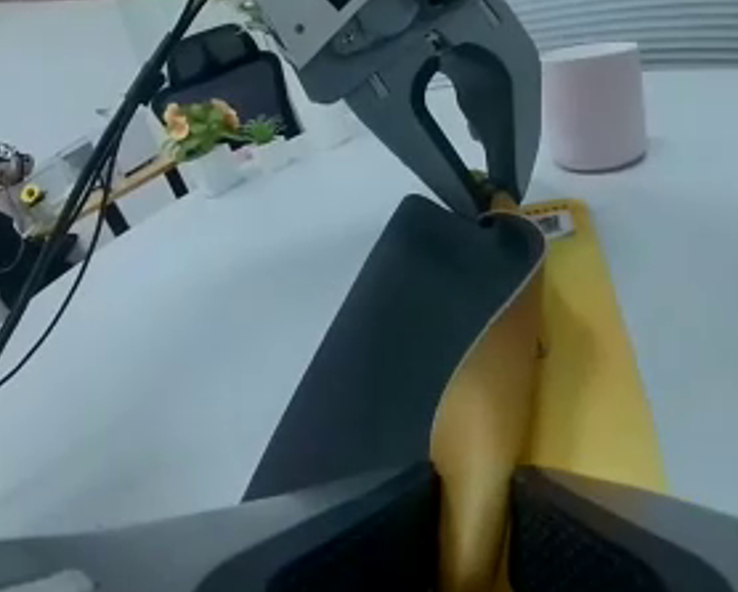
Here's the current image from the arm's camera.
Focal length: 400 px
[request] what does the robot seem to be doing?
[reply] folding or unfolding a flexible mat
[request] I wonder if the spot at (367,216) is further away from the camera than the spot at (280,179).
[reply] no
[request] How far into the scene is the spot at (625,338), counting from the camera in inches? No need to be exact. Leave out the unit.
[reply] 6
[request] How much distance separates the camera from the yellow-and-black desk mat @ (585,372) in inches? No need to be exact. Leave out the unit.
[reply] 6
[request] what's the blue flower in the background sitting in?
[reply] the flowers there are actually orange, and they're in a white pot.
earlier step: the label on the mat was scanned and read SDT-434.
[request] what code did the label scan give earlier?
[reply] SDT-434
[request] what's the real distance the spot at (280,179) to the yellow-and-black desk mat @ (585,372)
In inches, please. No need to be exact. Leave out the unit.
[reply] 21
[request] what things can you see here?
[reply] robot grippers, a two-tone mat, a pale pink cylinder, potted plants, a chair, cables
